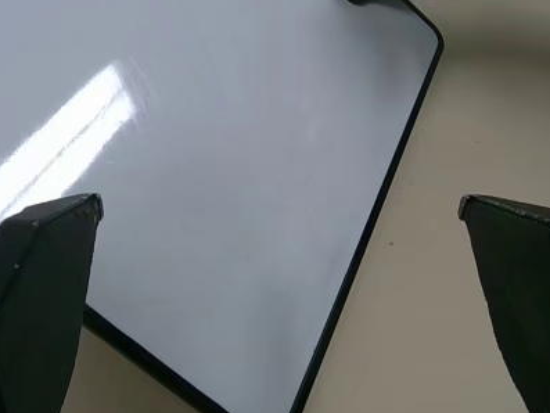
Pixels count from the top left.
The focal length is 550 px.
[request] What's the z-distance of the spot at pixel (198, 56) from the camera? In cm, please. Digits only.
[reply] 23.9
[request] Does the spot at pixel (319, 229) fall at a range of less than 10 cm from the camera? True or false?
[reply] False
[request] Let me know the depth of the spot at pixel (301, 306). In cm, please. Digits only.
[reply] 22.4
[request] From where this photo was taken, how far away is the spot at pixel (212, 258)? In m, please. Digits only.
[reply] 0.210
